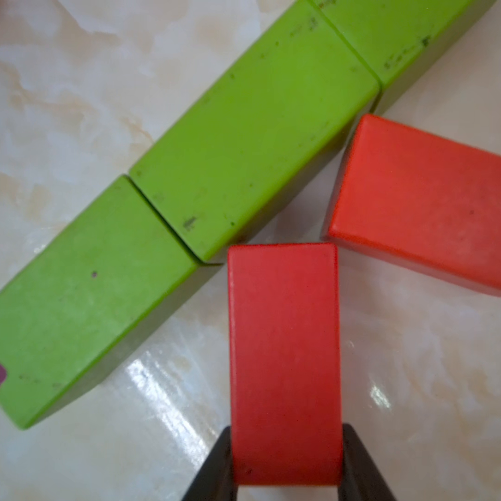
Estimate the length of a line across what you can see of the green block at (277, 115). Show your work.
Actual size ~ 6.1 cm
Edges: (169, 225), (347, 45)
Size in pixels = sqrt((347 - 169)**2 + (225 - 45)**2) = 253 px
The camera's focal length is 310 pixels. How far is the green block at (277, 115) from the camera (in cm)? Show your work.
Distance from the camera = focal length * actual size / size in pixels = 310 * 6.1 / 253 = 7.5 cm
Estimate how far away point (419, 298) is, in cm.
11.1
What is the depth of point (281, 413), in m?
0.077
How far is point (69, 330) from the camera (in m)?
0.079
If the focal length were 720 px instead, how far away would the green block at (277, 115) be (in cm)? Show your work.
Distance from the camera = focal length * actual size / size in pixels = 720 * 6.1 / 253 = 17.4 cm
